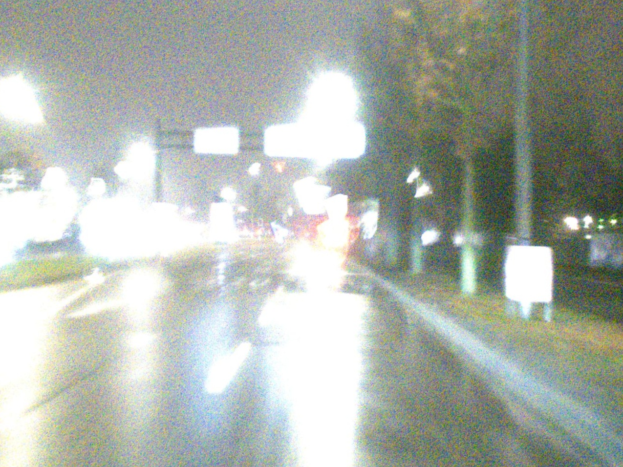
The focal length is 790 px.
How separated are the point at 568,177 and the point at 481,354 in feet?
107

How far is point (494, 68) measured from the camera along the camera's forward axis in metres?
18.4

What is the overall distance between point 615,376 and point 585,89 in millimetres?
11056

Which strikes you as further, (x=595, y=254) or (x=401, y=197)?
(x=401, y=197)

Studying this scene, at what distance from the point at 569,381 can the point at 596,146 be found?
111 feet

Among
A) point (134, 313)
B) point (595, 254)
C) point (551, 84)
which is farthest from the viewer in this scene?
point (595, 254)

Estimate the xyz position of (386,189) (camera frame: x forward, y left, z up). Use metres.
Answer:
(42.79, -4.08, 2.30)

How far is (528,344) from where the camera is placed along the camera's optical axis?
9.69 meters

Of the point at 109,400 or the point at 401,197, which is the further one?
the point at 401,197

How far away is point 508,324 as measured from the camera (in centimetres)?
1198

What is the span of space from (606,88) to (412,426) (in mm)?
13261

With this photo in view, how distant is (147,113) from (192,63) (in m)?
3.48

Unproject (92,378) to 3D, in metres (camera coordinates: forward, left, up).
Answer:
(7.98, 2.18, -1.38)

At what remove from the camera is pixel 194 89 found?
42.3m

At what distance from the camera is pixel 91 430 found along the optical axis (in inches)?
243

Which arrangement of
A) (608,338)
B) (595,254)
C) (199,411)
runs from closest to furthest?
(199,411)
(608,338)
(595,254)

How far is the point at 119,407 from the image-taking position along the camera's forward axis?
705 centimetres

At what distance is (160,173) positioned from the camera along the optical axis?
42692mm

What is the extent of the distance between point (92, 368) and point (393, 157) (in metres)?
30.3

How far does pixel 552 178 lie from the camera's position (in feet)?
132

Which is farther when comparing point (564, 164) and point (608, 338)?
point (564, 164)

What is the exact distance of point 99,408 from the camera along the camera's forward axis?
6.99 meters

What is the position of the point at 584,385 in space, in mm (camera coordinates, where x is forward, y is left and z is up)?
(7229, -2534, -1345)
